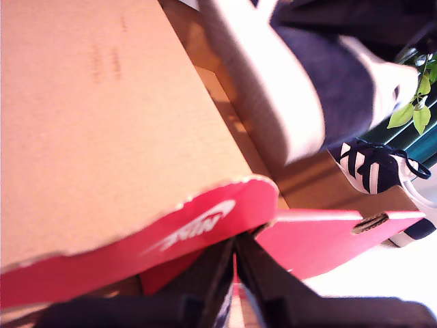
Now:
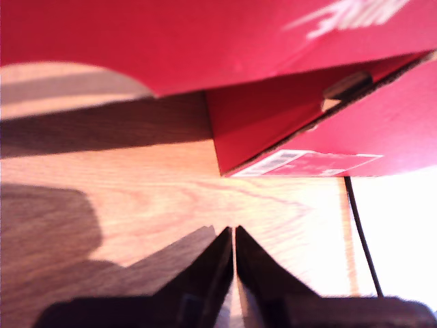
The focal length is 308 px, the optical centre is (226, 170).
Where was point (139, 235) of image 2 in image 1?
out of view
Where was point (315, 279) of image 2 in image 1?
out of view
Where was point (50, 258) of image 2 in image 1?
out of view
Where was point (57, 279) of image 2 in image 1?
out of view
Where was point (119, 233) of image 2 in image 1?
out of view
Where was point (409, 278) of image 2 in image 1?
out of view
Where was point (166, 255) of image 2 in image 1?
out of view
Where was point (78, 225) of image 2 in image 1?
out of view
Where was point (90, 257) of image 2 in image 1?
out of view
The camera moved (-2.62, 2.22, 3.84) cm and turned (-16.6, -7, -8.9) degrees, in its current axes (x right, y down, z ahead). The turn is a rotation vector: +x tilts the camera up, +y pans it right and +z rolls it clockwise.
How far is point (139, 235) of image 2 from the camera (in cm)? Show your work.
In image 1: out of view, so can't triangulate
Depth by eye ≈ 13.7 cm
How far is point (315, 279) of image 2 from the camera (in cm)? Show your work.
In image 1: out of view, so can't triangulate
Depth by eye ≈ 19.3 cm
